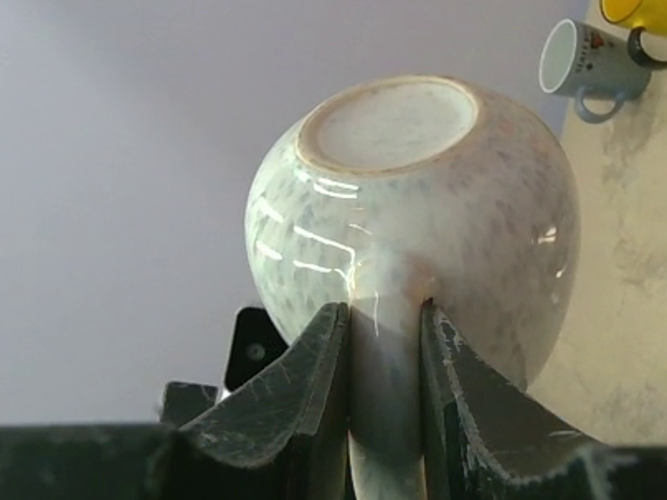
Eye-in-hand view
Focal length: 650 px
> How far are pixel [304, 365] and pixel [540, 337] from each other, in centimetres?
8.1
> Need depth of pixel [291, 103] from the camera. Give it in centimetres.
74.4
> Depth difference? pixel [55, 119] vs. pixel [540, 337]. Give it in centimetres.
55.7
> Which one is more distant from the lens: pixel [400, 268] or pixel [48, 457]?
pixel [400, 268]
> What's the camera depth reading for pixel [33, 411], in centimetres?
76.4
> Depth of pixel [304, 365] from the viewer, in centimetres?
10.4
